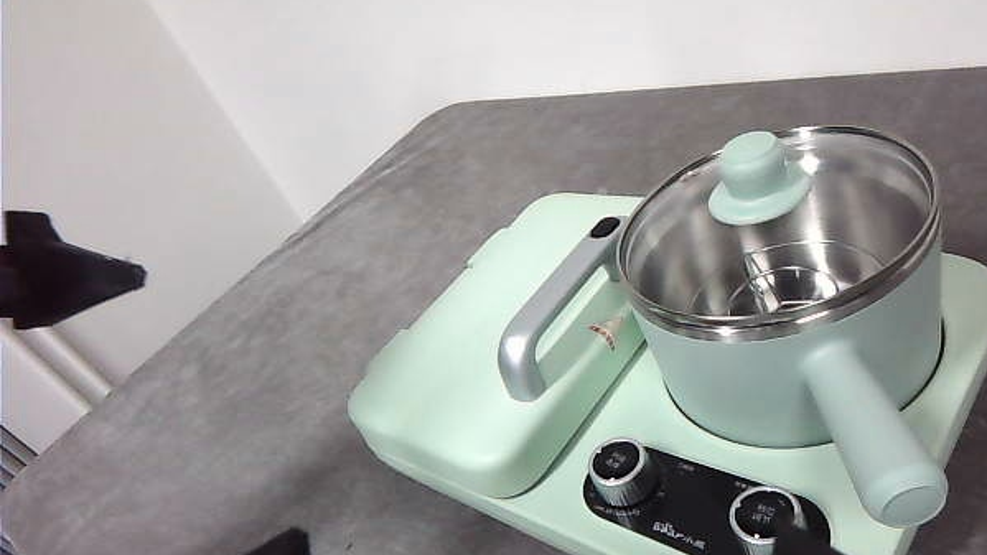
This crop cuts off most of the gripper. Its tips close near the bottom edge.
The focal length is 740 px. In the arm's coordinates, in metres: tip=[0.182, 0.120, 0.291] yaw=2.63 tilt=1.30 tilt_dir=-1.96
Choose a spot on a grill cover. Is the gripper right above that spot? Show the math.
Grill cover: at (480, 374)
Spot straight below the gripper: below the picture
Error right in the picture ≈ -0.112 m
Error up in the picture ≈ 0.291 m
Picture right, in the arm's axes = (cos(yaw), sin(yaw)) = (cos(2.63), sin(2.63)) = (-0.872, 0.490)
Picture up, in the arm's axes = (-sin(yaw), cos(yaw)) = (-0.490, -0.872)
Move = error right · picture right + error up · picture up = -0.112 · (-0.872, 0.490) + 0.291 · (-0.490, -0.872) = (-0.045, -0.309) m
Target = tip + move = (0.182, 0.120) + (-0.045, -0.309) = (0.137, -0.189) m
Distance to move = √((-0.045)² + (-0.309)²) = 0.312 m
Lined up (within 0.02 m)? 0.312 ≥ 0.02, so no
